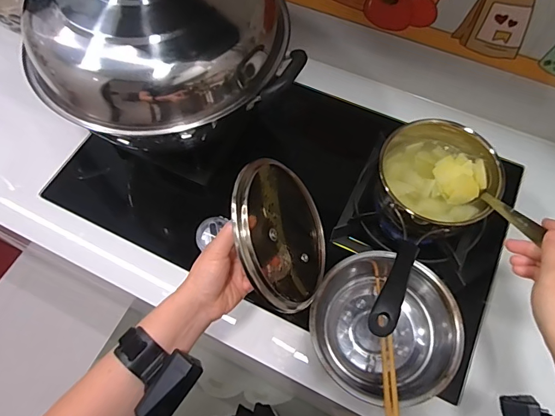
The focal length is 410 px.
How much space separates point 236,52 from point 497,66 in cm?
45.0

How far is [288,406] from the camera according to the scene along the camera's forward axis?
1.24 meters

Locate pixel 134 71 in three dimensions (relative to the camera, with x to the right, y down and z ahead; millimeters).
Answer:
(-188, -180, 539)

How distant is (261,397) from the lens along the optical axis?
1261 millimetres

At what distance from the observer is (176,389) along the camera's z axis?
1.282ft

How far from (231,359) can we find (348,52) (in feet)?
3.20

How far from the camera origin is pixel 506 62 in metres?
0.68

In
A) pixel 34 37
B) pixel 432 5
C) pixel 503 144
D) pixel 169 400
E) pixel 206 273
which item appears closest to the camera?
pixel 169 400

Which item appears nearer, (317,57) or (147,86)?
(147,86)

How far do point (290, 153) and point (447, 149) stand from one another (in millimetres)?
567

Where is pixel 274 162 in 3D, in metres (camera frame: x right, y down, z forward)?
(-0.003, -0.050, 0.454)

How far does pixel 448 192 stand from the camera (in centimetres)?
58.4

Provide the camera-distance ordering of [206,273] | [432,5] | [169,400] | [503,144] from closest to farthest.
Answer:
1. [169,400]
2. [206,273]
3. [432,5]
4. [503,144]

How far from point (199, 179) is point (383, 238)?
0.33m

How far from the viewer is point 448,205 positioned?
1.936 ft

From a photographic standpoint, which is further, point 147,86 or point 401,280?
point 147,86

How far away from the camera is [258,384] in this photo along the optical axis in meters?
1.28

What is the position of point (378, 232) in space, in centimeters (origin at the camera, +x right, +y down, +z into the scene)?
(17.1, 4.2, 69.0)

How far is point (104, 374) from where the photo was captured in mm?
398

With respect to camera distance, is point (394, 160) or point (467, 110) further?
point (467, 110)

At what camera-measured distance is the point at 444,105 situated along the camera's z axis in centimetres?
82.0

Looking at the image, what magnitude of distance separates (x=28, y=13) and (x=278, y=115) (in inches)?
25.22

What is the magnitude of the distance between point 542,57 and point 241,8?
471mm
